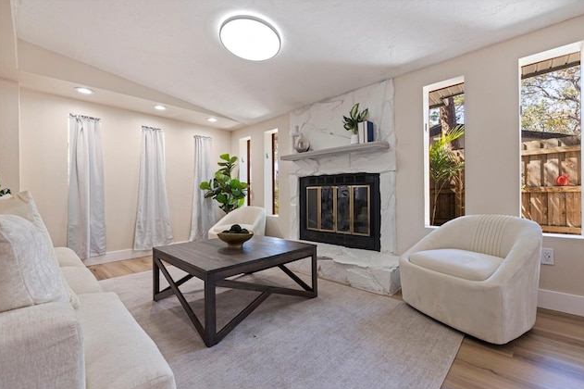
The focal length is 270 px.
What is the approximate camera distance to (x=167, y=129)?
182 inches

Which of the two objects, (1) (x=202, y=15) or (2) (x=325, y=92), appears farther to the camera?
(2) (x=325, y=92)

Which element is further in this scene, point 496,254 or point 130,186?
point 130,186

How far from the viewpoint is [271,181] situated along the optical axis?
16.2 ft

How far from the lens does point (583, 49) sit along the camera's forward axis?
208cm

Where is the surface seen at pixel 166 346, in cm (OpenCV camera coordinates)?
(-79, 96, 168)

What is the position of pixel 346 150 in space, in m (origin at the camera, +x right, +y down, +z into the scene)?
(0.67, -0.54, 3.30)

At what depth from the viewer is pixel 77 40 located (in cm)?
284

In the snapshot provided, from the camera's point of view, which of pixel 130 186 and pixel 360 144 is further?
pixel 130 186

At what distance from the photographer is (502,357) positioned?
5.14 ft

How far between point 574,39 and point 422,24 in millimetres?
1139

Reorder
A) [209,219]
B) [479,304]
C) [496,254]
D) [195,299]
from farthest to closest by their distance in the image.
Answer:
[209,219] → [195,299] → [496,254] → [479,304]

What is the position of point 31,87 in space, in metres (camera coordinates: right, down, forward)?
(-3.23, -1.33, 3.32)

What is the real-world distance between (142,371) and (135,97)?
3818 millimetres

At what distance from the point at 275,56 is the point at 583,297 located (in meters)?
3.41

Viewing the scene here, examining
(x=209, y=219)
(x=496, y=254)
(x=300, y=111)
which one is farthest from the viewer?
(x=209, y=219)

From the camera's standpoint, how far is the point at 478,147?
2532 millimetres

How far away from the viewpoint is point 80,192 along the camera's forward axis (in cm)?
365

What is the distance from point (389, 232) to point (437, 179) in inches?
38.0

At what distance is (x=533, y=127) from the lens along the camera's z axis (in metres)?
2.68

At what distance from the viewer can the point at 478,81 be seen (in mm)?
2536

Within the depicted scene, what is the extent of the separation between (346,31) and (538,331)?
2.76m

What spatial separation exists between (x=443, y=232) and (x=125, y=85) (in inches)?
165
